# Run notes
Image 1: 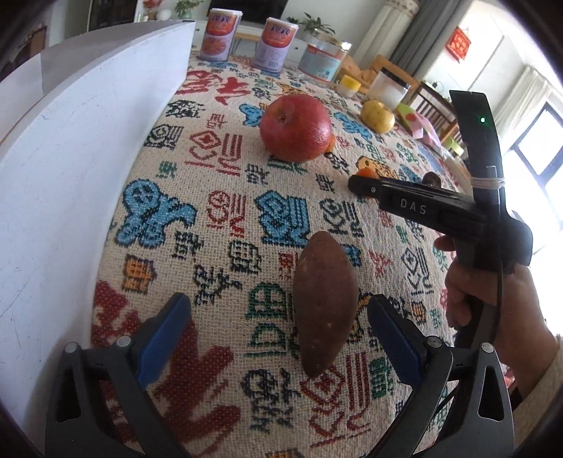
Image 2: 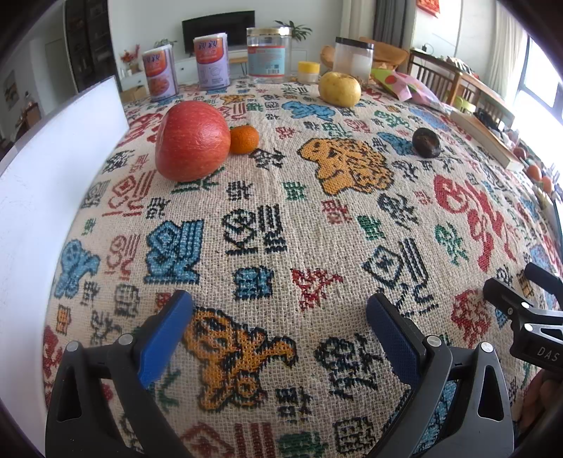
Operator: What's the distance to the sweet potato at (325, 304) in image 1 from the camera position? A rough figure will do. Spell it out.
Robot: one hundred four millimetres
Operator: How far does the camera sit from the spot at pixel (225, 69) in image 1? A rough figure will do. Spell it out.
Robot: three hundred millimetres
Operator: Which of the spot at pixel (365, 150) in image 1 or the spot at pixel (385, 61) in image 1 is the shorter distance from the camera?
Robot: the spot at pixel (365, 150) in image 1
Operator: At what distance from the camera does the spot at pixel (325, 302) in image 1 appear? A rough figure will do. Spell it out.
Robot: one hundred five millimetres
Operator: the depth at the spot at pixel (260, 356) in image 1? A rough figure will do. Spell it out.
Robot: one hundred nine millimetres
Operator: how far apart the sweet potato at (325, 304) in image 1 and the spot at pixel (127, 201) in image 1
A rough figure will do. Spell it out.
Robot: one hundred forty-six millimetres
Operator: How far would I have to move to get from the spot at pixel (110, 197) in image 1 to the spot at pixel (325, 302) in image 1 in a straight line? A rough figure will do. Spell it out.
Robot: one hundred forty-seven millimetres
